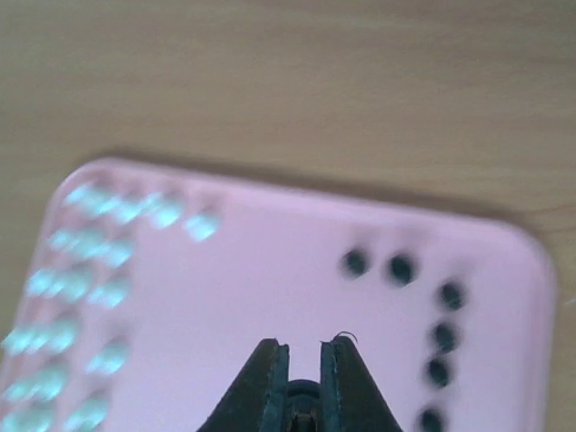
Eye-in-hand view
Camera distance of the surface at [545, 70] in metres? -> It's 0.282 meters away.
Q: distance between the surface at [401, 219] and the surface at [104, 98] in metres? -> About 0.221 meters apart.
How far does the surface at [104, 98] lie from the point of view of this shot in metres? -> It's 0.327 meters away.
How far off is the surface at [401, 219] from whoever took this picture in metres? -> Roughly 0.277 meters.
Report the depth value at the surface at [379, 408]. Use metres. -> The surface at [379, 408] sits about 0.065 meters away.
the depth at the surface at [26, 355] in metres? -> The camera is 0.295 meters from the surface at [26, 355].
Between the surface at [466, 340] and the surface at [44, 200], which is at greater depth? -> The surface at [44, 200] is farther.
